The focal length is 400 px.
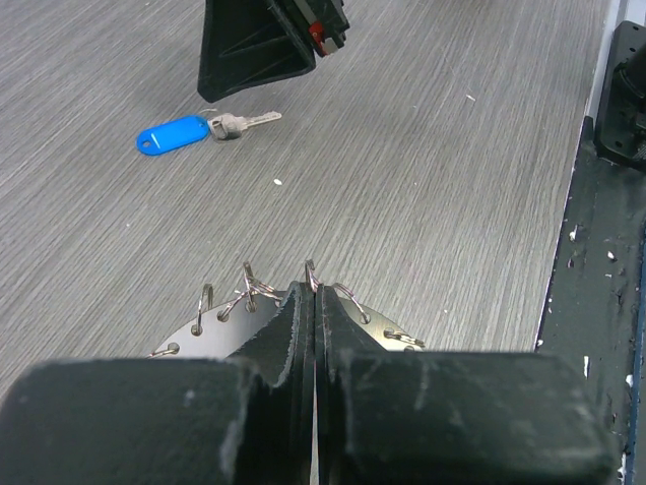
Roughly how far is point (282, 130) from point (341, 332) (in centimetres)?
22.0

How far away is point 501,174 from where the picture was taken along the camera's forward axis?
0.977 feet

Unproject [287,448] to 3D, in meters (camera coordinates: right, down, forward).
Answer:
(-0.005, 0.032, 0.062)

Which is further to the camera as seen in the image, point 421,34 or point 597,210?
point 421,34

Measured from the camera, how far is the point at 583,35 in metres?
0.401

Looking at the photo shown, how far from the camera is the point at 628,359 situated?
24.2cm

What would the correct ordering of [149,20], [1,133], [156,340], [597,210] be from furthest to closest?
[149,20]
[597,210]
[1,133]
[156,340]

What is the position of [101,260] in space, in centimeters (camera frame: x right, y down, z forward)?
(-12.6, 1.0, 22.5)

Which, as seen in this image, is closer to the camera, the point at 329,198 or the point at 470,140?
the point at 329,198

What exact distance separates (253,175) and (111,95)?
121 mm

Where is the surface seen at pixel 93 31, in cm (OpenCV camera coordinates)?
(-17.8, -16.5, 30.8)

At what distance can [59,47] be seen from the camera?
0.295 metres

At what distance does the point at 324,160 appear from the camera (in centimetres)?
28.1

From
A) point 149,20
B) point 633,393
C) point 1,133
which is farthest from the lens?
point 149,20

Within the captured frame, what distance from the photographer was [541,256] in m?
0.269

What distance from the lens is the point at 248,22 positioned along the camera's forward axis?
0.684 feet

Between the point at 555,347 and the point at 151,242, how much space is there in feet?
0.820

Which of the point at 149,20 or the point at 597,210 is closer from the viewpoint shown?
the point at 597,210

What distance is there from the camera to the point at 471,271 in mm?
255

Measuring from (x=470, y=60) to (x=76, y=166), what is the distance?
328 millimetres

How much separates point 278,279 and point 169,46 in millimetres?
214

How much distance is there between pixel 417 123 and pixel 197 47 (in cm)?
18.4

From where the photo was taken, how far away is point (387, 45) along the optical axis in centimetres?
34.9
